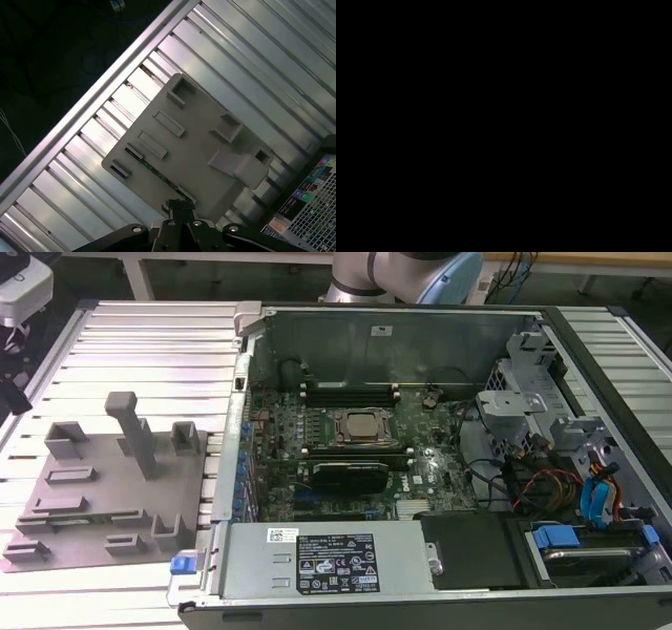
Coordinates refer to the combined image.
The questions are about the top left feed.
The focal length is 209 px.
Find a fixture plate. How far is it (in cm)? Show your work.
Pixel: (199, 152)
Edge pixels: (139, 116), (236, 197)
Span in pixels = √((236 − 139)² + (197 − 116)²) = 126 px
Real span ≈ 21.7 cm
Distance = focal length × real span ÷ span in pixels = 209 × 21.7 ÷ 126 = 36.0 cm
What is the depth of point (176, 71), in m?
0.366
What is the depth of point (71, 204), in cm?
35.1
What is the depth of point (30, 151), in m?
1.134
